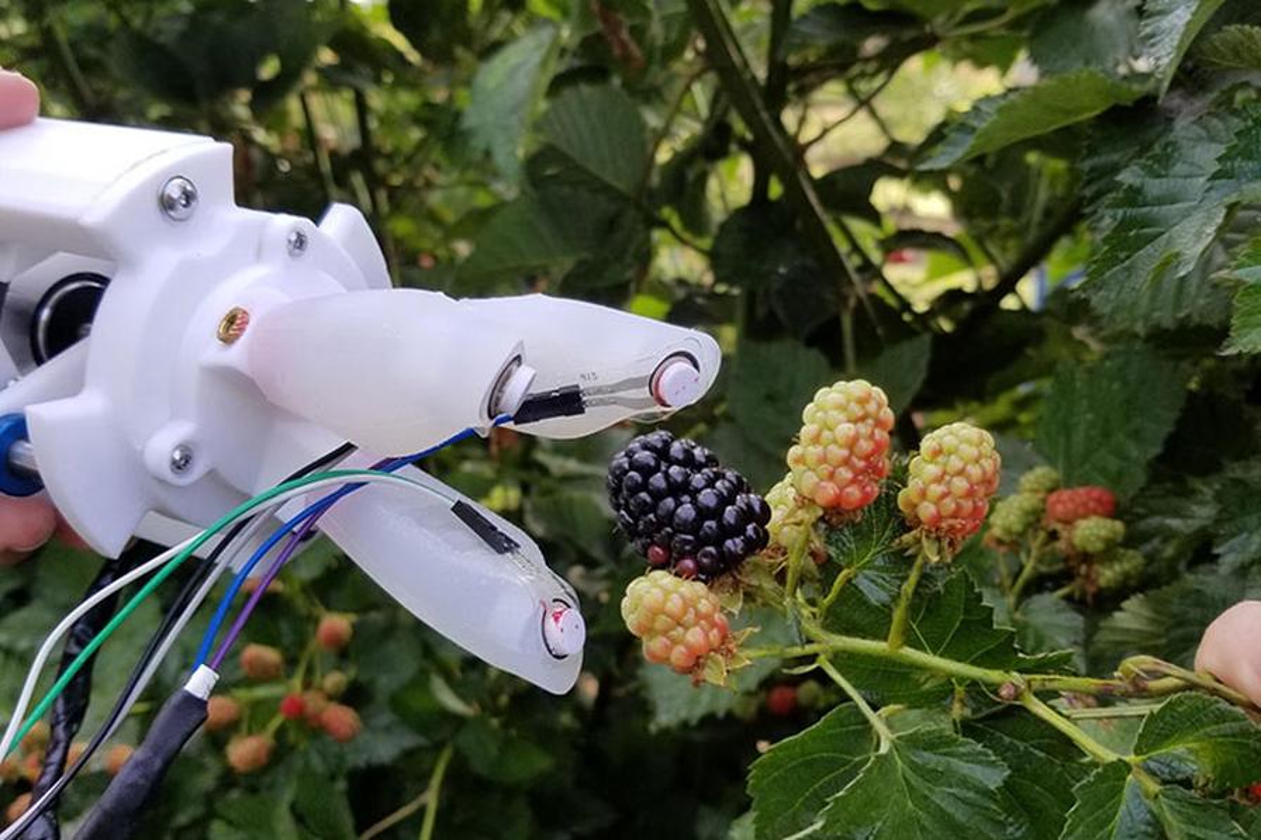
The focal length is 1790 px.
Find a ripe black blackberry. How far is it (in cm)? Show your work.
Position in the image: (684, 507)
Endpoints: (614, 457), (755, 553)
Span in the image = √((755 − 614)² + (553 − 457)²) = 171 px
Actual span ≈ 2.8 cm
Depth = focal length × actual span ÷ span in the image = 1790 × 2.8 ÷ 171 = 29.3 cm
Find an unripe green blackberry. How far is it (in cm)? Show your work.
Position in the image: (843, 446)
Endpoints: (826, 508), (860, 380)
Span in the image = √((860 − 826)² + (508 − 380)²) = 132 px
Actual span ≈ 2.1 cm
Depth = focal length × actual span ÷ span in the image = 1790 × 2.1 ÷ 132 = 28.5 cm
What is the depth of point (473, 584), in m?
0.293
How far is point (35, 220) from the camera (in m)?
0.293
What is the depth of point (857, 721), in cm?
30.7
